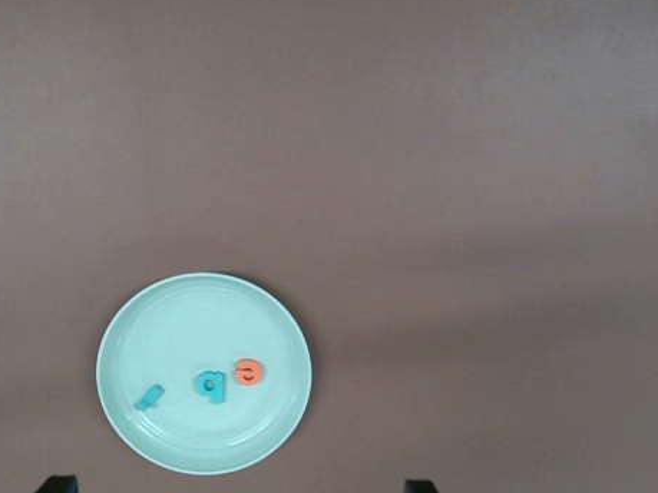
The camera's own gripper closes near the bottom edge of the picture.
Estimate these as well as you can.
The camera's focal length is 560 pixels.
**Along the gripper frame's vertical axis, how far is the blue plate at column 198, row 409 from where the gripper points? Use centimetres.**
10.0 centimetres down

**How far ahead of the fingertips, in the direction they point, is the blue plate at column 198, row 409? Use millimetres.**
roughly 371 millimetres

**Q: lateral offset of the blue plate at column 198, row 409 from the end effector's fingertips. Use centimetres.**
6.8 centimetres left

